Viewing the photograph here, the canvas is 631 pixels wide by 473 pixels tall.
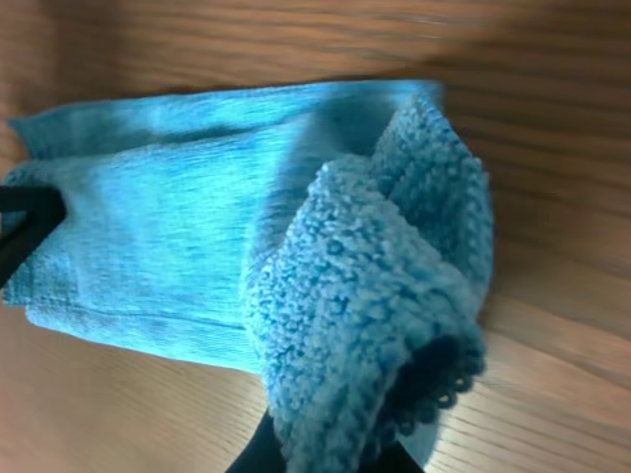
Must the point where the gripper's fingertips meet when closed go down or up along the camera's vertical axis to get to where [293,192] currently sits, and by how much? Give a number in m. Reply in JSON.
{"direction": "up", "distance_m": 0.050}

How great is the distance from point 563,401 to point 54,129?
9.81 inches

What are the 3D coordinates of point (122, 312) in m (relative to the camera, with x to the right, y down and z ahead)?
(-0.093, 0.037, 0.206)

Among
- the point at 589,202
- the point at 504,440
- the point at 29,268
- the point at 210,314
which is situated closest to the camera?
the point at 589,202

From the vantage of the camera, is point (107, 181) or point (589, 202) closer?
point (589, 202)

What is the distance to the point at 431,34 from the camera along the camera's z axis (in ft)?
0.45

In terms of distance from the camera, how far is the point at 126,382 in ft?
0.77

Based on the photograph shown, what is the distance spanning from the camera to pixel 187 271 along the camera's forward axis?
0.18m

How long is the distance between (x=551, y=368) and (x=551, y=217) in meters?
0.05

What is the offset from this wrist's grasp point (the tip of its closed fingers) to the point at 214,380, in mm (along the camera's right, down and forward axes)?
(-49, 35, 111)

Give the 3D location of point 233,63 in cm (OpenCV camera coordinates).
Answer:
(-3.3, -6.9, 16.8)

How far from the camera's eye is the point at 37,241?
20.7 centimetres

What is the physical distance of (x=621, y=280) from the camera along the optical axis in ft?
0.42

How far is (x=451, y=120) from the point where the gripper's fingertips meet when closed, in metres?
0.10

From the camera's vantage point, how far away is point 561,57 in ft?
0.40

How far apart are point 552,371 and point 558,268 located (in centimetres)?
3.5

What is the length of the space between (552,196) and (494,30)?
0.05 m

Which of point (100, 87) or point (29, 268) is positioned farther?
point (29, 268)

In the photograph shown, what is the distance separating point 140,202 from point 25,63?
0.11m

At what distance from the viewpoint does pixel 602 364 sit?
0.13 meters

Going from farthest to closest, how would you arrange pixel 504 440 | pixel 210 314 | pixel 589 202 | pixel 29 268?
pixel 29 268
pixel 210 314
pixel 504 440
pixel 589 202

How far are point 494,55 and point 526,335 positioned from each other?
9.1 centimetres

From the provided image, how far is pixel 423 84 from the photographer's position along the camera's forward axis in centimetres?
13.8

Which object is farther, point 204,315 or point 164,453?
point 164,453

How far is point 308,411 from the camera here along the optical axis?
2.70 inches

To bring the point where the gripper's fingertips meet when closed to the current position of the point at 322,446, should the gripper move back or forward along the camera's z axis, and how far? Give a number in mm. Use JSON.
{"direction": "back", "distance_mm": 35}

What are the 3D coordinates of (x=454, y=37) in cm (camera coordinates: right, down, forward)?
(4.4, -6.3, 13.3)
